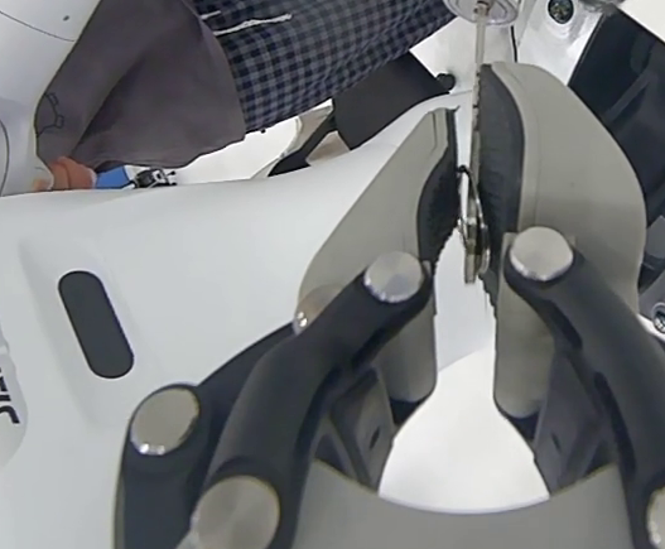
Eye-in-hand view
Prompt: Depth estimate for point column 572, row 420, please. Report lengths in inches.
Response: 3.1in, roughly.

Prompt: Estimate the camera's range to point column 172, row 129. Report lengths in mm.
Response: Estimated at 887mm.

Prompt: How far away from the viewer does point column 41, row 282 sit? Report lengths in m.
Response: Close to 0.402m.

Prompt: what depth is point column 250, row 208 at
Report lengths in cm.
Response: Estimated at 48.3cm.

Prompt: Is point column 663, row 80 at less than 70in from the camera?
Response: yep

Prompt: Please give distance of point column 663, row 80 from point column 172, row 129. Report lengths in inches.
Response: About 27.3in, straight-line.

